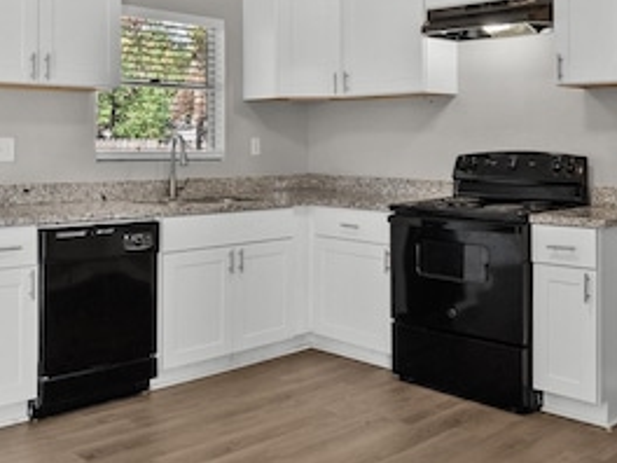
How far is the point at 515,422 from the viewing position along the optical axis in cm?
372

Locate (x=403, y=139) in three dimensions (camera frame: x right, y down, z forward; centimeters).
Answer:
(60, -60, 506)

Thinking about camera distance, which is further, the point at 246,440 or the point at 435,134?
the point at 435,134

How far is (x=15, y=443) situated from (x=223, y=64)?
105 inches

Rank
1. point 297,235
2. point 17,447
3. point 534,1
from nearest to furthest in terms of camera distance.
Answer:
point 17,447, point 534,1, point 297,235

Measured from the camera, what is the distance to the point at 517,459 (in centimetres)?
330

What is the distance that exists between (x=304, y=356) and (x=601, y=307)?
181 centimetres

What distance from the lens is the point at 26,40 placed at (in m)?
3.76

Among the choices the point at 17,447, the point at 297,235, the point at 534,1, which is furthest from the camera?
the point at 297,235

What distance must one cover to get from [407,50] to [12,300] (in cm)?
255

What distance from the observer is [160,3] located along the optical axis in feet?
15.4

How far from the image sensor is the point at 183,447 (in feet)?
11.1

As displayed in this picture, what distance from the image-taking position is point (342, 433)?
3548 millimetres

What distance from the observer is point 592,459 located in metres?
3.31

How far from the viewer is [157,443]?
134 inches

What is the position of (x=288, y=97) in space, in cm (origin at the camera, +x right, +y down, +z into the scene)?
(-13, -87, 503)

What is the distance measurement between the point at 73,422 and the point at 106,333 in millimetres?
421

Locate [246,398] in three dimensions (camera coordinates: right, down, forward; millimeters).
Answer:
(-309, 807, 4010)

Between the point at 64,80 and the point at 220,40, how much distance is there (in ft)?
4.58

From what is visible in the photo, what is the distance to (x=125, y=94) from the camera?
183 inches

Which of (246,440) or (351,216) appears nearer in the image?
(246,440)

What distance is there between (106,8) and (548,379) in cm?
283

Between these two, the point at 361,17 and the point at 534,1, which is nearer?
the point at 534,1
